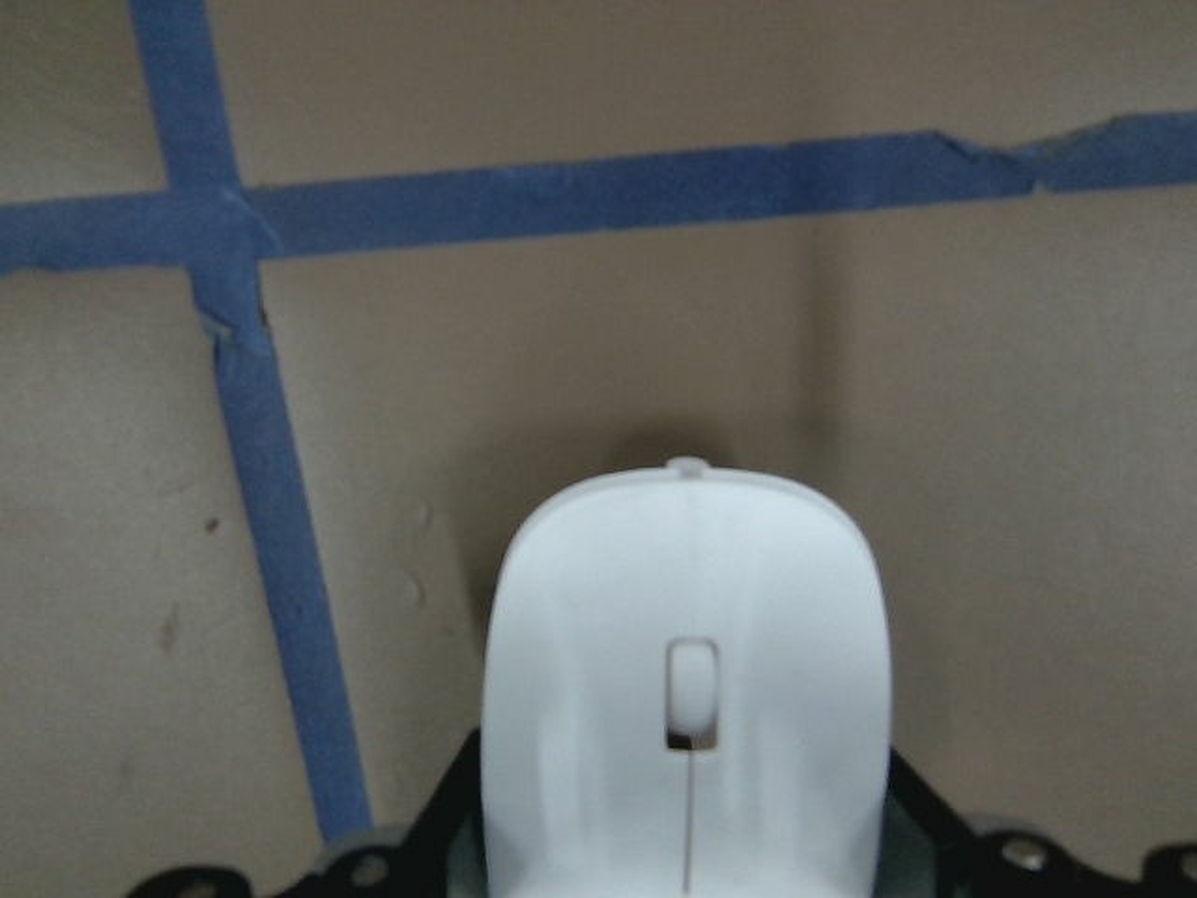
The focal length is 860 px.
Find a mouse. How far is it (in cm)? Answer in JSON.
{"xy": [687, 678], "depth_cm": 12.0}
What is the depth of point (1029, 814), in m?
0.160
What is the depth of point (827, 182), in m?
0.121
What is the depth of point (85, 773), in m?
0.153
